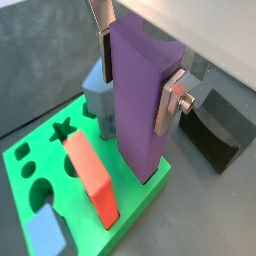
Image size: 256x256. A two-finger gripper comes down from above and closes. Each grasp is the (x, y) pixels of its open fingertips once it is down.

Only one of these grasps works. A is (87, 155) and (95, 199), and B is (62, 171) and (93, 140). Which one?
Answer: B

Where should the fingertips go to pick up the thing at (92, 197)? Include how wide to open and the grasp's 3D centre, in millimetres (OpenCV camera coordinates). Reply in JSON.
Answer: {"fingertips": [[74, 191], [106, 161]], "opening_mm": 48, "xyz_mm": [-42, 44, 194]}

